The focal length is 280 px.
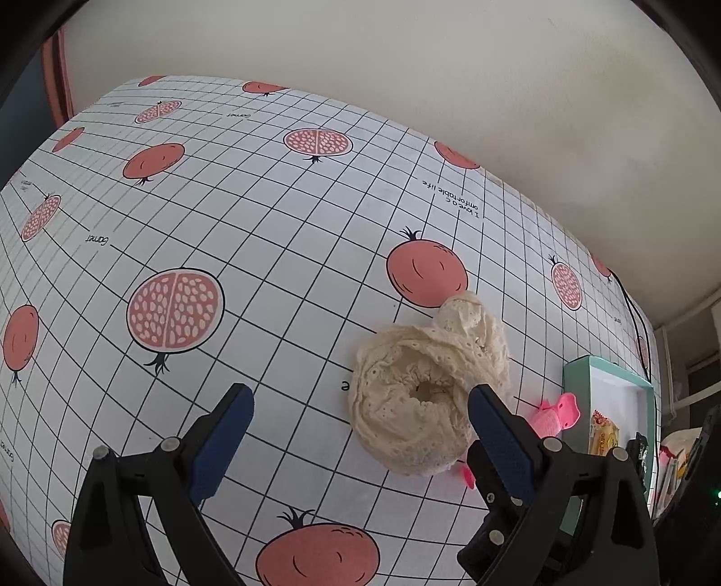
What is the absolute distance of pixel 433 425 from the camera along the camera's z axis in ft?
0.39

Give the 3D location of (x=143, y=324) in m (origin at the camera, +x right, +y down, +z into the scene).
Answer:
(-0.139, 0.009, 0.138)

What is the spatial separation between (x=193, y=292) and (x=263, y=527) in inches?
5.86

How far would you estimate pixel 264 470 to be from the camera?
12.6 cm

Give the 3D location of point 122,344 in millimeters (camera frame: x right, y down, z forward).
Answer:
(-152, 22, 128)

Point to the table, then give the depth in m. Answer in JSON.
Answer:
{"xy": [253, 226], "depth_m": 0.188}

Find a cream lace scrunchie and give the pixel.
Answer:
(419, 387)

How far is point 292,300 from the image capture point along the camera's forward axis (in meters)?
0.17

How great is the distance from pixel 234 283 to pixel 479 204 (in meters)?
0.26

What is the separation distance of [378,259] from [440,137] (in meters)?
0.30

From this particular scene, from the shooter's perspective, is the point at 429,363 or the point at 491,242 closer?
the point at 429,363

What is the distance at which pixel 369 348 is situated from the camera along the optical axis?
0.16 m

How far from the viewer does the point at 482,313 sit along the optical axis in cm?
16.4

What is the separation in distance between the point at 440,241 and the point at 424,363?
0.12 m

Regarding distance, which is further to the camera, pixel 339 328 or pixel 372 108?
pixel 372 108

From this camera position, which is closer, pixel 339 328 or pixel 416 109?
pixel 339 328

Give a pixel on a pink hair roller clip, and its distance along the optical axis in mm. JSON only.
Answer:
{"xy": [556, 413], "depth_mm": 156}

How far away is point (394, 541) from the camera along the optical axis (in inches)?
4.83

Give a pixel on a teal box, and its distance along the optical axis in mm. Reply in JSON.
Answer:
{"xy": [581, 374], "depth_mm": 183}

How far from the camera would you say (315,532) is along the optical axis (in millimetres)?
116

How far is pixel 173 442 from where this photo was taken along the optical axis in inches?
2.54
